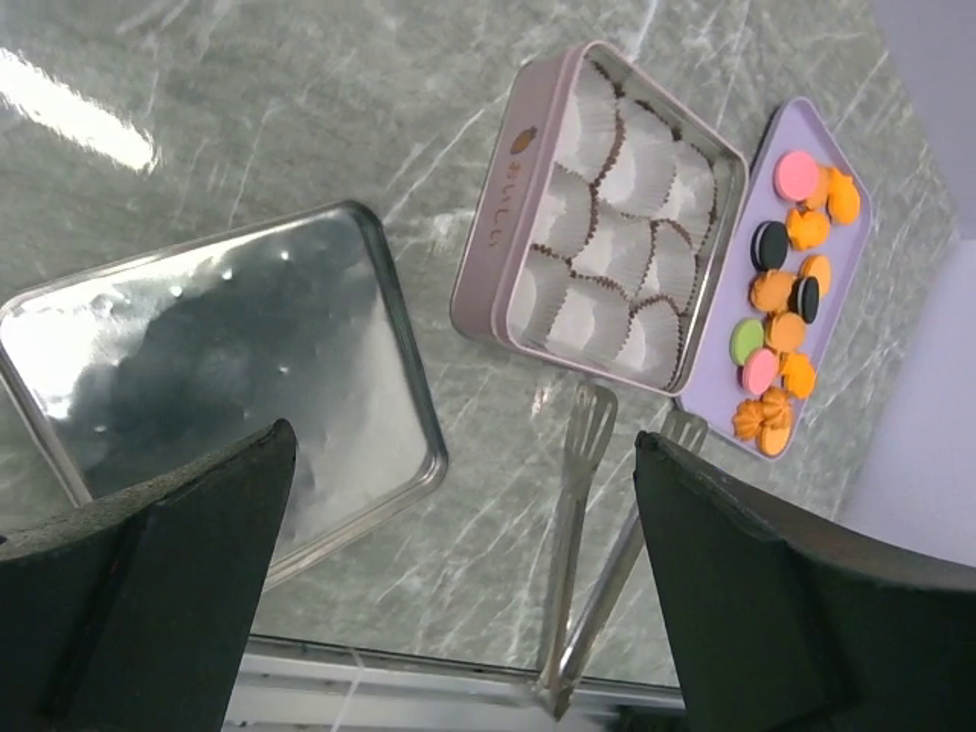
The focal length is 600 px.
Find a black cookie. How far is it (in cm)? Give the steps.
Position in the image: (770, 243)
Opposite edges: (770, 221), (770, 269)
Span in pixels = 269 − 221 = 48 px
Physical span ≈ 4.2 cm
Distance from the camera = focal length × physical span ÷ span in pixels = 600 × 4.2 ÷ 48 = 52.5 cm
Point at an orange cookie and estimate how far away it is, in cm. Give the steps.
Position in the image: (784, 328)
Opposite edges: (785, 313), (785, 351)
Span in pixels = 351 − 313 = 38 px
Physical span ≈ 3.7 cm
Distance from the camera = focal length × physical span ÷ span in pixels = 600 × 3.7 ÷ 38 = 58.4 cm
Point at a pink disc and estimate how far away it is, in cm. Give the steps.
Position in the image: (798, 171)
Opposite edges: (788, 200), (804, 151)
Span in pixels = √((804 − 788)² + (200 − 151)²) = 52 px
Physical span ≈ 4.8 cm
Distance from the camera = focal length × physical span ÷ span in pixels = 600 × 4.8 ÷ 52 = 55.4 cm
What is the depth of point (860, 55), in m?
0.597
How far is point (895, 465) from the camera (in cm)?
80.5
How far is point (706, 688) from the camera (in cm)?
10.1
